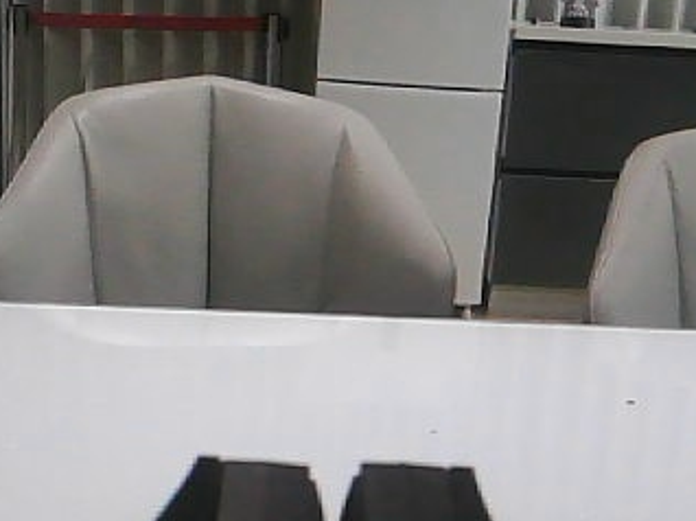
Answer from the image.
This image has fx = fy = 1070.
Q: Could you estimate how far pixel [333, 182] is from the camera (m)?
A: 1.173 metres
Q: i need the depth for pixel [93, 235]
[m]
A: 1.125 metres
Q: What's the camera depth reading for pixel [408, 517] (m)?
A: 0.099 metres
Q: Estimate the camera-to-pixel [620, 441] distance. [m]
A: 0.703 metres
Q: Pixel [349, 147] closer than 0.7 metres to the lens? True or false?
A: False
